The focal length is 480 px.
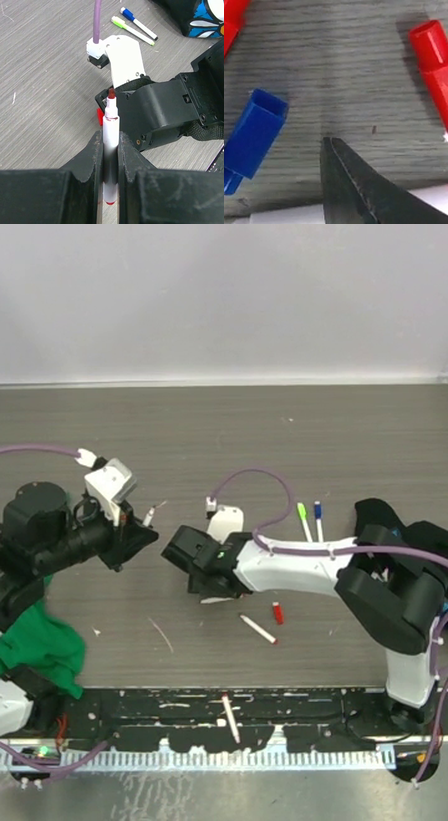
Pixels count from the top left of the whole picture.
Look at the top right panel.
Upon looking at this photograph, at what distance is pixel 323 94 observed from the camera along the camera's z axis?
5.74 inches

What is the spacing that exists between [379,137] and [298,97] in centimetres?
2.8

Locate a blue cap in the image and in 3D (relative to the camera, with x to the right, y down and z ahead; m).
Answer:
(250, 139), at (-0.025, 0.008, 0.140)

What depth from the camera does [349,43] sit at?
140 mm

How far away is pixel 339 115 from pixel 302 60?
0.067 ft

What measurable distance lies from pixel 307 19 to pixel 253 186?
5.8 centimetres

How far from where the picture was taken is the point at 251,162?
0.142 m

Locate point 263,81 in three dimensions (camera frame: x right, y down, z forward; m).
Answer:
(-0.022, -0.009, 0.144)

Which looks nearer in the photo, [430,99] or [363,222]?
[363,222]

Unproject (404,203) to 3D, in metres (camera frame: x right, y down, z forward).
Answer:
(0.012, 0.017, 0.094)

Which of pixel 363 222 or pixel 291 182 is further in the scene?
pixel 291 182

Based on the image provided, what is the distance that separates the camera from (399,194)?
99mm

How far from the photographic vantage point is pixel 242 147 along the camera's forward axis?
140 mm

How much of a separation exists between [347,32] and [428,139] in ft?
0.136

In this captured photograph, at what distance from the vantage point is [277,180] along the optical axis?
15.7 centimetres

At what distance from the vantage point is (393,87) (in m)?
0.145

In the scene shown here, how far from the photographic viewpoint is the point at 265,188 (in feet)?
0.518
